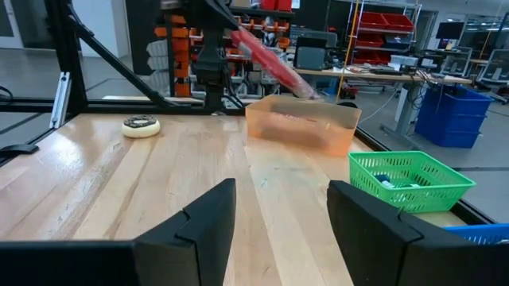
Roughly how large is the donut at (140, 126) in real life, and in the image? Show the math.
Physical span ≈ 8.0 cm
Edges: (122, 126), (159, 126)
Apparent span = 159 − 122 = 37 px
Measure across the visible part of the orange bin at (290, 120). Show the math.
Physical span ≈ 24.2 cm
Edges: (245, 113), (353, 133)
Apparent span = √((353 − 245)² + (133 − 113)²) = 110 px
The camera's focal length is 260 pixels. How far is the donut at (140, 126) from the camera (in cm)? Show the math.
Distance from the camera = focal length × physical span / apparent span = 260 × 8.0 / 37 = 56.2 cm
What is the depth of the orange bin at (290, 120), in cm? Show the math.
Distance from the camera = focal length × physical span / apparent span = 260 × 24.2 / 110 = 57.2 cm
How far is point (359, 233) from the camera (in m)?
0.078
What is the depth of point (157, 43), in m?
2.664
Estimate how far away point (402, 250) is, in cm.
5.9
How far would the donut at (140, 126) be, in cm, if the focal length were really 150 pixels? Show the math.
Distance from the camera = focal length × physical span / apparent span = 150 × 8.0 / 37 = 32.4 cm
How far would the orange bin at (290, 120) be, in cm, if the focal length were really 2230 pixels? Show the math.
Distance from the camera = focal length × physical span / apparent span = 2230 × 24.2 / 110 = 490.6 cm
